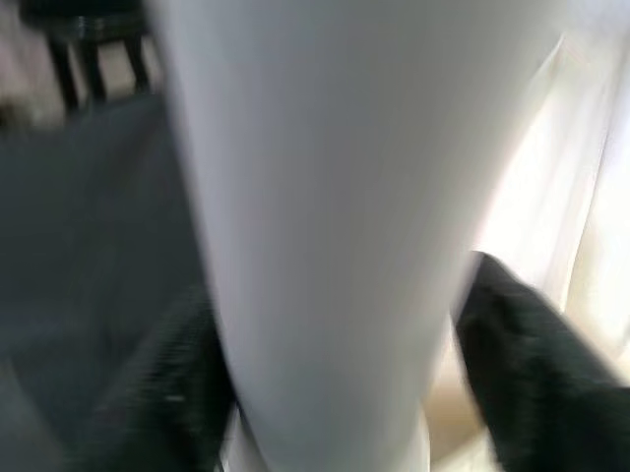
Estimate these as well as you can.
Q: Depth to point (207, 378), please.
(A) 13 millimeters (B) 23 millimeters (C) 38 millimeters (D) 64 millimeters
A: (D) 64 millimeters
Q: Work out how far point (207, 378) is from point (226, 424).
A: 10 millimeters.
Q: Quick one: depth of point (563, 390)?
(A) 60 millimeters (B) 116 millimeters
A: (A) 60 millimeters
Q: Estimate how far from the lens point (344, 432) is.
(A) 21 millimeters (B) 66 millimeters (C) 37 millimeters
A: (B) 66 millimeters
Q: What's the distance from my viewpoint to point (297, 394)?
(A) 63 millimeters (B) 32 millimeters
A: (A) 63 millimeters
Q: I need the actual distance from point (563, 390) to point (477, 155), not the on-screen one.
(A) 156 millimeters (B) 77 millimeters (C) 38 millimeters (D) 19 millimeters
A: (C) 38 millimeters
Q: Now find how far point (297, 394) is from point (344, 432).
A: 11 millimeters.
